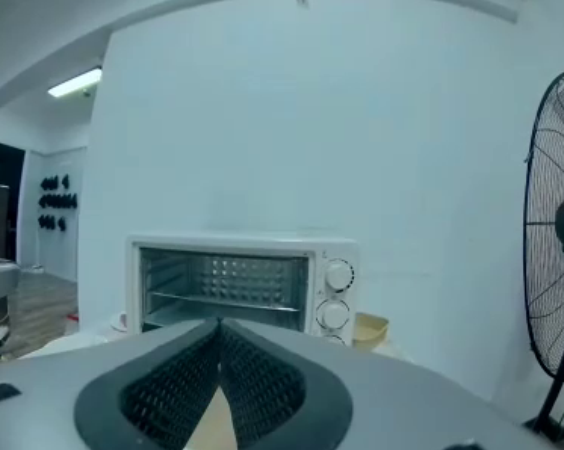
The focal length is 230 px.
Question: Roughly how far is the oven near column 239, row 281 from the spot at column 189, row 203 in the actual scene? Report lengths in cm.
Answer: around 34 cm

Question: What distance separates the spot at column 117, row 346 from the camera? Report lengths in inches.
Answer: around 3 in

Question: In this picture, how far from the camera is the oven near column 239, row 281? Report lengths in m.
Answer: around 0.62 m

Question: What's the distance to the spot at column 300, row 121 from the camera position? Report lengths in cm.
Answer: around 74 cm

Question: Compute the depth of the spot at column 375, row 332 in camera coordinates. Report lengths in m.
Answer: around 0.61 m

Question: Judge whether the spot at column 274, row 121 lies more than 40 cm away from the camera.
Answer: yep

